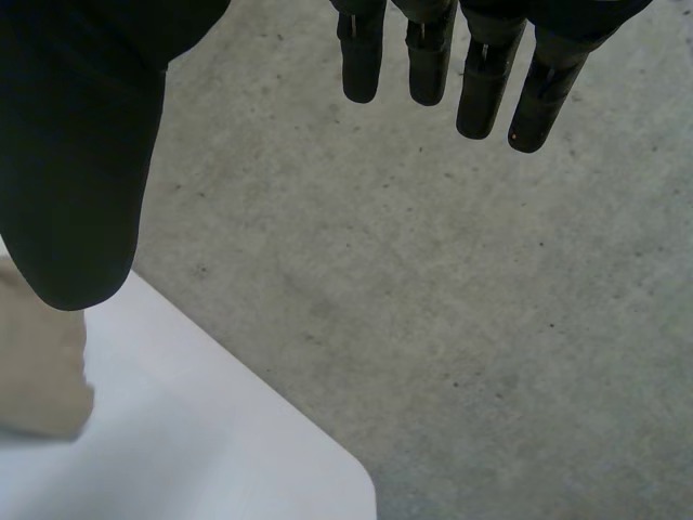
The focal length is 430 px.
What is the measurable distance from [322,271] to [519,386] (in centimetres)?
37.5

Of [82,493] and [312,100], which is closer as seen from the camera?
[82,493]

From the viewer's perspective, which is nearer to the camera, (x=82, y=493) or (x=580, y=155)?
(x=82, y=493)

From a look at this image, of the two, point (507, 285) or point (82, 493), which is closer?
point (82, 493)

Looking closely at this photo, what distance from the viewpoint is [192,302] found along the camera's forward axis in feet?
2.28

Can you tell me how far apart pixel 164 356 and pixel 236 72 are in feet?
1.38

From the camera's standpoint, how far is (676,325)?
2.182ft

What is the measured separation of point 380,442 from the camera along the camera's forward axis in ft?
2.38

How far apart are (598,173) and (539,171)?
0.09 metres

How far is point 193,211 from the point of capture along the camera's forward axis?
670 mm

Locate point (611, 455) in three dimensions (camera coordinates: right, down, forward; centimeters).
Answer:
(45.2, 33.5, 71.1)

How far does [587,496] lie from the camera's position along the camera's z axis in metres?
0.73

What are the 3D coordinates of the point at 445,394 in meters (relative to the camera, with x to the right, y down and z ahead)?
(0.170, 0.229, 0.706)

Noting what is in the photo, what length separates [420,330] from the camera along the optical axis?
0.69m

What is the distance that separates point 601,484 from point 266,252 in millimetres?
689

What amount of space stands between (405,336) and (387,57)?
42.6cm

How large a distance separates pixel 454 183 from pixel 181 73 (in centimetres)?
44.3

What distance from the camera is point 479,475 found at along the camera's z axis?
0.73m

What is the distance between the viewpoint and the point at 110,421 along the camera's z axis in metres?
0.42

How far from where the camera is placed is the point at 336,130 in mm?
642

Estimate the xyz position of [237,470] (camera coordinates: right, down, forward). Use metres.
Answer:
(-0.124, 0.253, 0.500)
